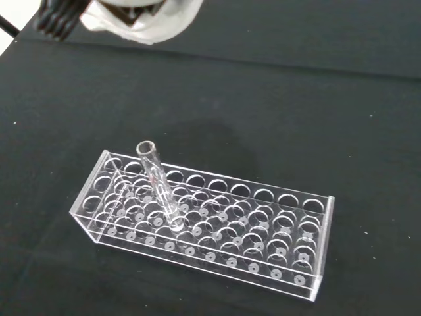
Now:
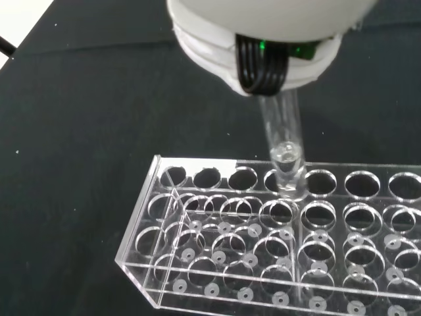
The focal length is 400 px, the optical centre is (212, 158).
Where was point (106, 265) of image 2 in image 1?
[67, 213]
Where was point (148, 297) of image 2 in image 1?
[91, 236]
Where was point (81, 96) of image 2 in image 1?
[66, 85]
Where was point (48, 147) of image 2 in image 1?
[37, 122]
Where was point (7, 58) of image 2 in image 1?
[12, 39]
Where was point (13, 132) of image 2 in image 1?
[11, 106]
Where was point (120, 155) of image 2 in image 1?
[88, 137]
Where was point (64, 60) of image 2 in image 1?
[55, 50]
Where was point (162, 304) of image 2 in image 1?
[99, 241]
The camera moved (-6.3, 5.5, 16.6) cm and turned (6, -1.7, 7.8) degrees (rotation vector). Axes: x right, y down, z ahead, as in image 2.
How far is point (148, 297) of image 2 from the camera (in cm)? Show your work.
In image 1: (91, 236)
Lens distortion: small
Corrected for the turn = (91, 236) rotated by (-6, 1.7, -7.8) degrees = (115, 295)
Parallax in x = 115 − 148 = -33 px
Pixels from centre = 115 − 212 = -97 px
Depth = (focal length × move right − pixels from centre × move ahead) ÷ parallax = (400 × (-6.3) − (-97) × 16.6) ÷ (-33) = (-2520 − (-1610.2)) ÷ (-33) = -909.8 ÷ (-33) = 27.6 cm
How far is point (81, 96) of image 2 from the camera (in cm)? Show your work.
In image 1: (66, 85)
Lens distortion: small
Corrected for the turn = (66, 85) rotated by (-6, 1.7, -7.8) degrees = (75, 147)
Parallax in y = 147 − 96 = 51 px
Pixels from centre = 147 − 158 = -11 px
Depth = (focal length × move down − pixels from centre × move ahead) ÷ parallax = (400 × 5.5 − (-11) × 16.6) ÷ 51 = (2200 − (-182.6)) ÷ 51 = 2382.6 ÷ 51 = 46.7 cm
